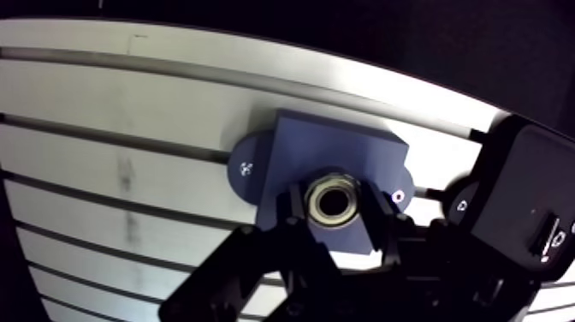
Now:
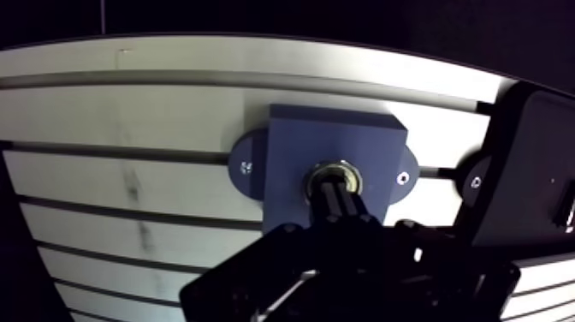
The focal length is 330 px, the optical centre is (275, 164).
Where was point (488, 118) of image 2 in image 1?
[479, 146]
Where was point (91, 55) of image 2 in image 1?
[104, 36]
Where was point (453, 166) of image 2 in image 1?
[442, 188]
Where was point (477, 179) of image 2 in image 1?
[464, 203]
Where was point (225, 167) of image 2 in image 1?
[224, 166]
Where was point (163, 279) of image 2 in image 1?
[144, 273]
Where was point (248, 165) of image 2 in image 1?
[247, 167]
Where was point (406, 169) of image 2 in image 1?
[402, 187]
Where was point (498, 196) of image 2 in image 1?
[481, 221]
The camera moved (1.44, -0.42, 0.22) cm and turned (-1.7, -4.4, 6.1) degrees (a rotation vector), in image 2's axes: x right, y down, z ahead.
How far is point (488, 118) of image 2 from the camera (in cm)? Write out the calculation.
Same point in image 1: (479, 146)
Lens distortion: too large to triangulate
Depth ≈ 18.6 cm
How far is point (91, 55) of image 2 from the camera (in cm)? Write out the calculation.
Same point in image 1: (104, 36)
Lens distortion: too large to triangulate
Depth ≈ 16.8 cm
